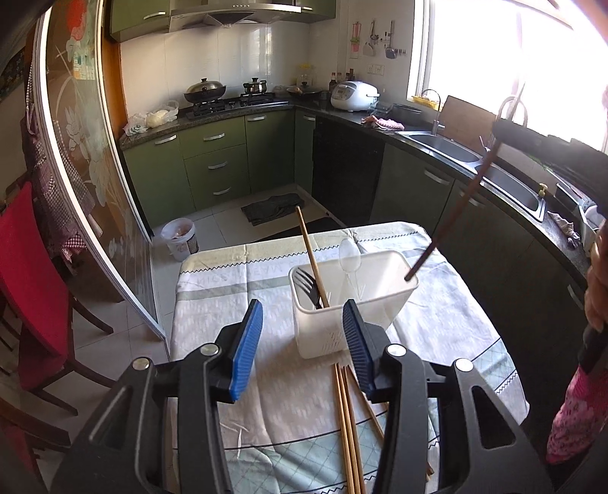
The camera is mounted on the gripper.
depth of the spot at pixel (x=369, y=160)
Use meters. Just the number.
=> 1.162
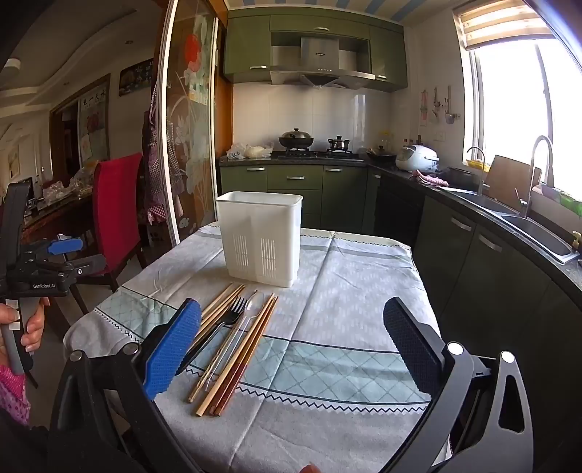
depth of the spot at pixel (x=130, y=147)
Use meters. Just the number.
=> 2.158
